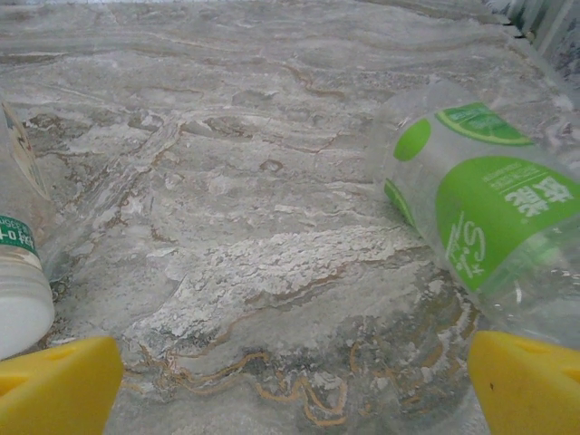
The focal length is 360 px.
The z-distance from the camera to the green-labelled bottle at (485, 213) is 14 centimeters.
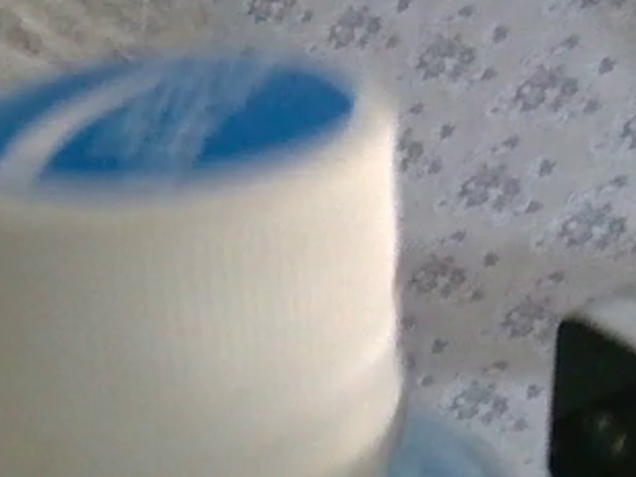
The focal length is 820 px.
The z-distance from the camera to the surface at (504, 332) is 71 centimeters.
